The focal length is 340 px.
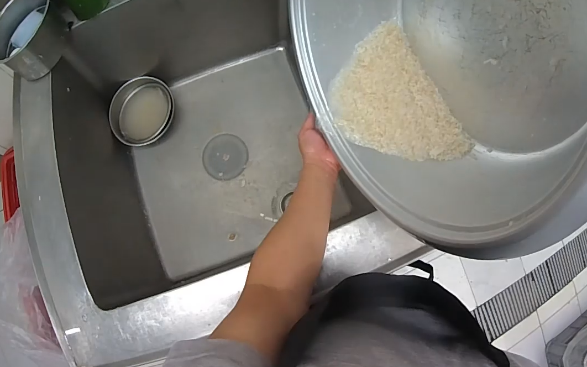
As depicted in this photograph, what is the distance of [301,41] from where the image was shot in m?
0.462

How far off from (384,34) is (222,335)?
46.6cm

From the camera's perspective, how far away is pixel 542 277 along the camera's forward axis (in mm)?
1282

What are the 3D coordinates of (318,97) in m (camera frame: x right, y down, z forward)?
(0.034, -0.124, 0.479)

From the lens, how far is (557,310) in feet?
4.066

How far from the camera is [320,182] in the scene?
0.459 m

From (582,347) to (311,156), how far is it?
149.8 cm

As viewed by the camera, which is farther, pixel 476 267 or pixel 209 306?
pixel 476 267

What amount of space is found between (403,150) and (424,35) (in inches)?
6.99

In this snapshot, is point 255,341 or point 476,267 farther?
point 476,267

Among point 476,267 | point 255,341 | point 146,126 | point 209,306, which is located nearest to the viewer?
point 255,341

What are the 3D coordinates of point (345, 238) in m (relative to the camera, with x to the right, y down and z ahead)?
(0.072, 0.078, 0.472)

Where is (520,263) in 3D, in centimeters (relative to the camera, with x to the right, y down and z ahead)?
(103.3, 39.1, 129.6)

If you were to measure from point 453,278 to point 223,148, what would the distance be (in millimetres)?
1069

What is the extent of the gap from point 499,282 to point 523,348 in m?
0.399

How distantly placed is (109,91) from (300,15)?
1.829 feet

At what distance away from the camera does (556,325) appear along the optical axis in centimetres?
122.2

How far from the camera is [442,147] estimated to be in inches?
17.46

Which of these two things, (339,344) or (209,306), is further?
(209,306)

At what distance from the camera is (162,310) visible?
452mm

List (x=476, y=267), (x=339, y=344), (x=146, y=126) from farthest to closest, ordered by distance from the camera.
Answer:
(x=476, y=267), (x=146, y=126), (x=339, y=344)

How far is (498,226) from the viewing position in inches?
9.99

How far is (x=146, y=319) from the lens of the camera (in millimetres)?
449
